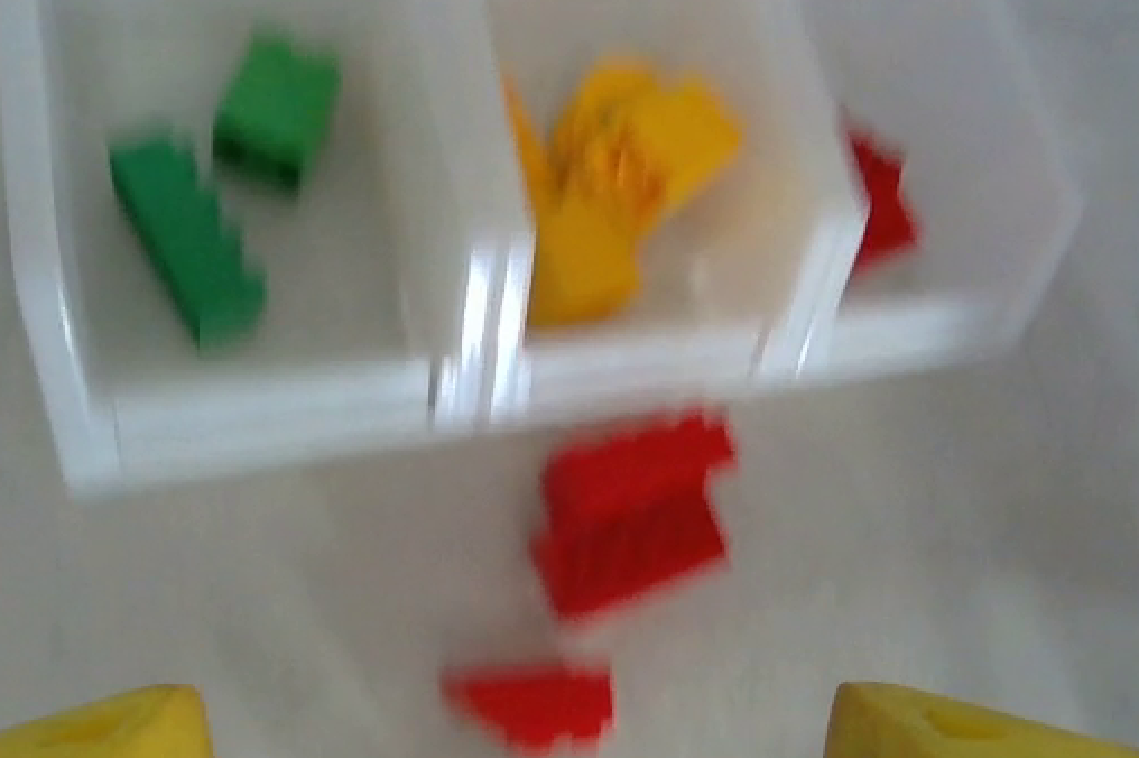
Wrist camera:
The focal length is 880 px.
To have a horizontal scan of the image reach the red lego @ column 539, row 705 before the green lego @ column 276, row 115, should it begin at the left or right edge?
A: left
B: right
B
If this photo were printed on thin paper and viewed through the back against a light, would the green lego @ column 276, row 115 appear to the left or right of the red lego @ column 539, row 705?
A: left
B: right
B
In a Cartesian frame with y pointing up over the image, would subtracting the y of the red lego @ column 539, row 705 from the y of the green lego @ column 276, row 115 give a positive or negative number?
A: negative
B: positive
B
